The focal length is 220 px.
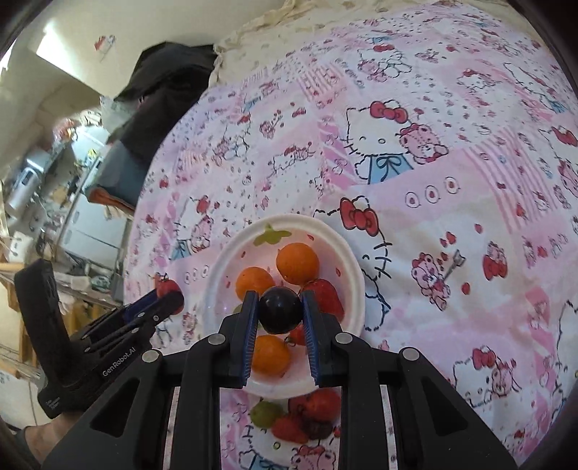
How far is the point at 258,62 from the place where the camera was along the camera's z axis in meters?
0.62

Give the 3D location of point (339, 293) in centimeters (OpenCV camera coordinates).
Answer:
(5.7, 5.1, 20.4)

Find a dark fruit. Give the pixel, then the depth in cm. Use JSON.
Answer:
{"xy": [318, 429], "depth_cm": 14.4}

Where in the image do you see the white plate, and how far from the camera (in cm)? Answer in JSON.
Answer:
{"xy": [356, 285], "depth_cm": 18.3}

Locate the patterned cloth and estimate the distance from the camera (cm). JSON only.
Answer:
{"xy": [451, 188], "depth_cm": 15.6}

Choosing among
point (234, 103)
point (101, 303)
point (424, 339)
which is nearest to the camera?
point (424, 339)

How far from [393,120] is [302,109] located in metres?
0.17

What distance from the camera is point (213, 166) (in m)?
0.40

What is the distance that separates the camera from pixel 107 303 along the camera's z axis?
1.17 m

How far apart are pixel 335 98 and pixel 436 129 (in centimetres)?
17.3

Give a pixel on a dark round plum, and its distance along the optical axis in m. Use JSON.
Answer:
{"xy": [281, 311], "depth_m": 0.109}

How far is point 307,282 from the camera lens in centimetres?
21.1

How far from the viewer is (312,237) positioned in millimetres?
234

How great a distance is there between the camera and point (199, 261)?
1.038 feet

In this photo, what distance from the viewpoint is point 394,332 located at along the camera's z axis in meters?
0.16

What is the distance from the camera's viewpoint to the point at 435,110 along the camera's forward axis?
0.18 meters

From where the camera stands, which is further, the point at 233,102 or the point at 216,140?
the point at 233,102

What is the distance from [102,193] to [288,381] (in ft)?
1.90

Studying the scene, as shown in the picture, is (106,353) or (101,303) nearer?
(106,353)

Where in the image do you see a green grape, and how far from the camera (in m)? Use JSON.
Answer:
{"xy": [265, 412], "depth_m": 0.175}

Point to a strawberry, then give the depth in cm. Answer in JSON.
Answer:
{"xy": [327, 296], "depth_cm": 19.4}

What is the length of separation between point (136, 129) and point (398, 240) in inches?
29.55

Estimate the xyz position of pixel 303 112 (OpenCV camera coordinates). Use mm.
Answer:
(39, -211, 324)
